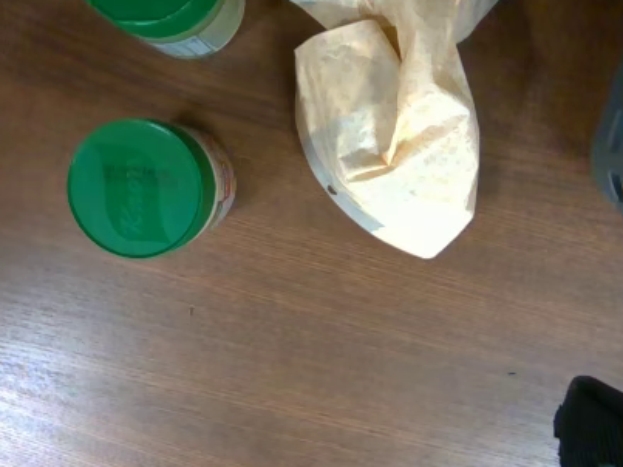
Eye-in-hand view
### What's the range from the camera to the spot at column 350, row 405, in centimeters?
33.0

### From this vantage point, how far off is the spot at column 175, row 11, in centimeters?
21.6

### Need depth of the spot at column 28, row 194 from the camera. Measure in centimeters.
32.0

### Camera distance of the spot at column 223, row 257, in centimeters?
31.9

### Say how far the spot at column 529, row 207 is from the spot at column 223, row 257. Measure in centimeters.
19.1

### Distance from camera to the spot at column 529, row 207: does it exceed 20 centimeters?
yep

